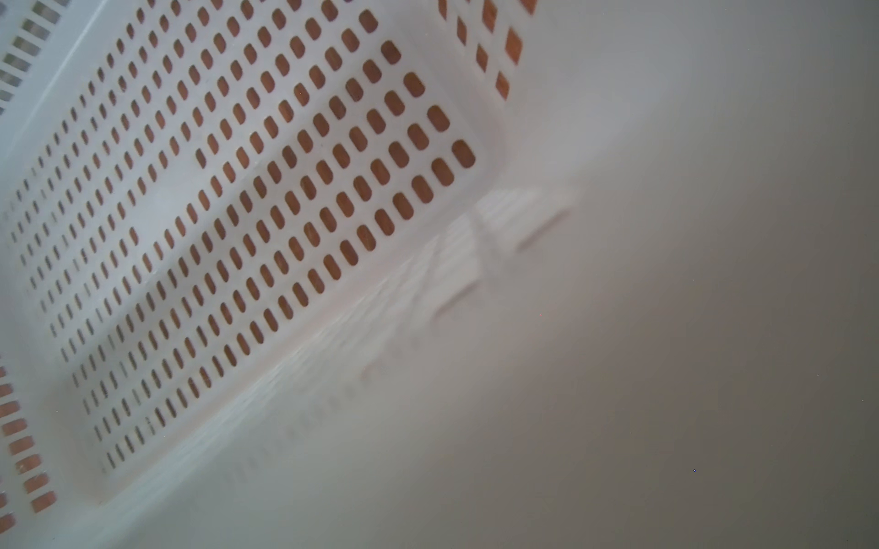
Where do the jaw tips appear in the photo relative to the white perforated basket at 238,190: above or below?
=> below
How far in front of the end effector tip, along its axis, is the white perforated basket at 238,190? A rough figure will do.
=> ~8 centimetres
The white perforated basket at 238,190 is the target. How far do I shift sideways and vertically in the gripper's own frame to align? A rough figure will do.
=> 8 centimetres left, then 5 centimetres up
